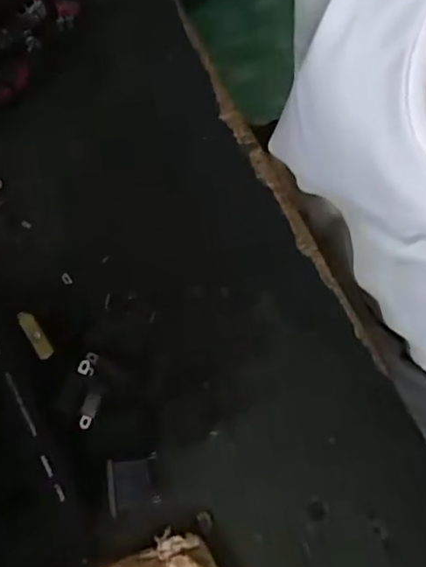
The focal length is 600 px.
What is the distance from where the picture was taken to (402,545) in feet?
1.126

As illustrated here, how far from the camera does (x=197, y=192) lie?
0.380 metres

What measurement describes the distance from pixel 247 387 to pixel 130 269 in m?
0.100

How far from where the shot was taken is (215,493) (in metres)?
0.354

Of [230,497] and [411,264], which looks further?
[230,497]

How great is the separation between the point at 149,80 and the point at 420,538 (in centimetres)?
31.0

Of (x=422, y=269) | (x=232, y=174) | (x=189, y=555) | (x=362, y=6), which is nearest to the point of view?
(x=362, y=6)

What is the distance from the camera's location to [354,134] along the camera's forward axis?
0.267 metres

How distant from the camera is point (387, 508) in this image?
349 millimetres

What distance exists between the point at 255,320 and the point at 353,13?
0.618 feet

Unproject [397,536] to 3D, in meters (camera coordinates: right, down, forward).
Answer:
(0.100, 0.137, 0.345)

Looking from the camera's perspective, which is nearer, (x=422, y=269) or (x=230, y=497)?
(x=422, y=269)

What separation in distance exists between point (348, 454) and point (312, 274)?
0.109 metres

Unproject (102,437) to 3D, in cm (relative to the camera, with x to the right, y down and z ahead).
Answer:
(-6.1, 8.4, 33.1)

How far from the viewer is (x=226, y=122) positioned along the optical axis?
1.239ft

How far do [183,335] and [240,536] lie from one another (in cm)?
11.8

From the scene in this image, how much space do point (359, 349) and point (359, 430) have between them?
0.047 meters

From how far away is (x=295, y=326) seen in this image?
14.81 inches

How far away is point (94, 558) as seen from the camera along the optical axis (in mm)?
339

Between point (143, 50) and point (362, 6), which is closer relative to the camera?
point (362, 6)

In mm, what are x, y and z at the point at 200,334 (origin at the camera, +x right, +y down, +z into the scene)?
(-8, 30, 361)

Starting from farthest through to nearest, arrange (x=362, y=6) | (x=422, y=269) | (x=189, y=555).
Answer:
(x=189, y=555)
(x=422, y=269)
(x=362, y=6)

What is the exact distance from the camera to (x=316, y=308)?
38.3 centimetres
